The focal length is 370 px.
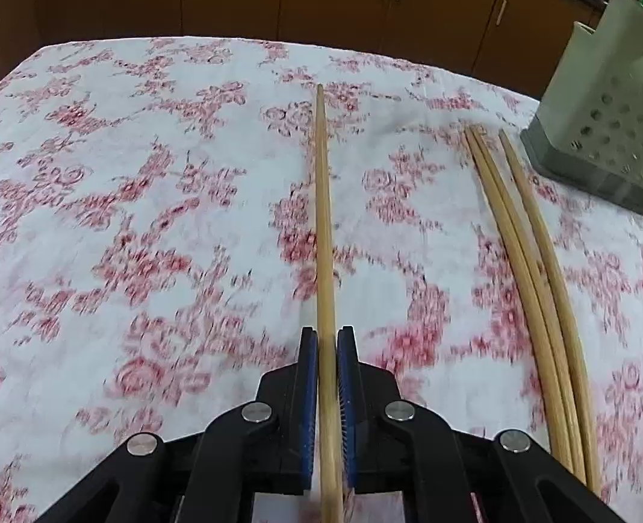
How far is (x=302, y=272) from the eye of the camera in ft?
0.492

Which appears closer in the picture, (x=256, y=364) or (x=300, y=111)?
(x=256, y=364)

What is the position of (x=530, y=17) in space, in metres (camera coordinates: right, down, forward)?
(0.769, -0.889, 0.989)

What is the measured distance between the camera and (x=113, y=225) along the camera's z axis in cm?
15.0

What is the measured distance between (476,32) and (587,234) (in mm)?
1273

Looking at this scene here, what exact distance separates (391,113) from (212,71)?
0.448ft

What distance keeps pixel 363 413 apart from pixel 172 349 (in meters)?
0.075

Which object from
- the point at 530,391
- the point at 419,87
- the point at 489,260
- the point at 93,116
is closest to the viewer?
the point at 530,391

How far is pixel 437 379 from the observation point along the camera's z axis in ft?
0.423

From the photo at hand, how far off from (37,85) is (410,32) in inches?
49.54

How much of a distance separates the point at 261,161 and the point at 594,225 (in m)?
0.219

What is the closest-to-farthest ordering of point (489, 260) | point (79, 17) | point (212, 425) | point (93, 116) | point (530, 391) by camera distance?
point (212, 425) < point (530, 391) < point (489, 260) < point (93, 116) < point (79, 17)

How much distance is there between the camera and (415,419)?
0.250 ft

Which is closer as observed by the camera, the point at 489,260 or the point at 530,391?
the point at 530,391

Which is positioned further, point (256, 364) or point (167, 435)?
point (256, 364)

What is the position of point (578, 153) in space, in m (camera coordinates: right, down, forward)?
(0.176, -0.072, 0.203)

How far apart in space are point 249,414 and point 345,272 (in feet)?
0.277

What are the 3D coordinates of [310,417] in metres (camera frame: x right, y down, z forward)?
(-0.003, 0.037, 0.082)

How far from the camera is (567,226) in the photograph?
19.3 centimetres

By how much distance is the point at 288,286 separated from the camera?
0.145m

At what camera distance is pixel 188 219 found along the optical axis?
0.158 m

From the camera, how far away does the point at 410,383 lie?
0.127 metres

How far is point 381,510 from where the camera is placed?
0.325 feet
